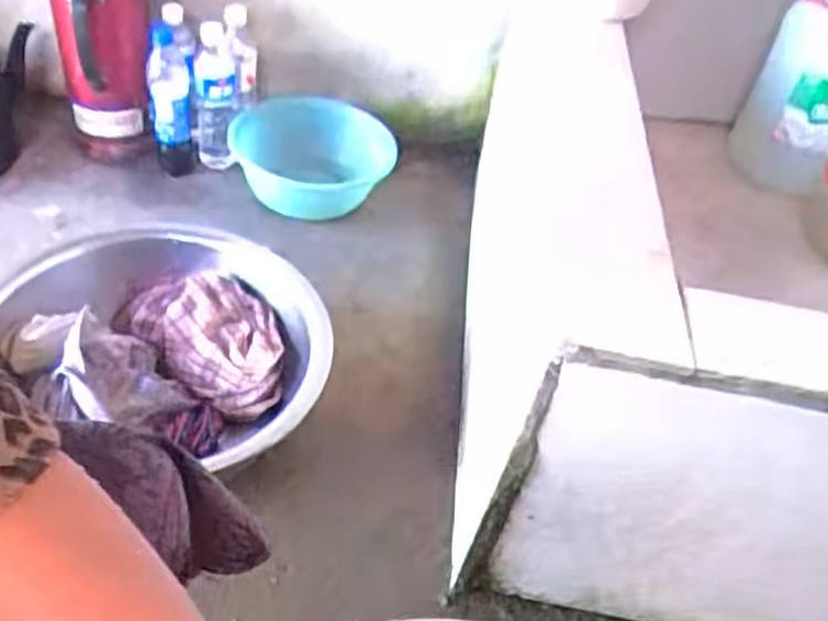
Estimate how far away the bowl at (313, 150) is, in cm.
133.9
